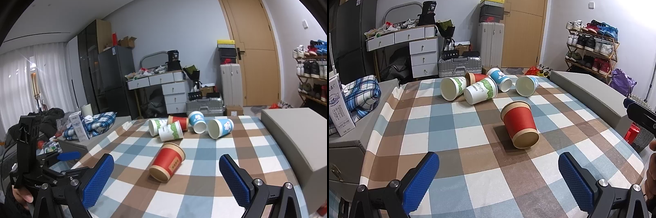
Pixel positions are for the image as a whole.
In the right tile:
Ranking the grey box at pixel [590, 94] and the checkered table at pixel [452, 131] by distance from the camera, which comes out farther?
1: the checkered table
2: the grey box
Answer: 2
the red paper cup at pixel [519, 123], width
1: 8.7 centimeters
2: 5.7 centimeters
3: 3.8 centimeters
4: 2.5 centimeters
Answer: 2
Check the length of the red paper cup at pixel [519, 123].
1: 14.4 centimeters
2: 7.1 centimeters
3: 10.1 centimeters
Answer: 3
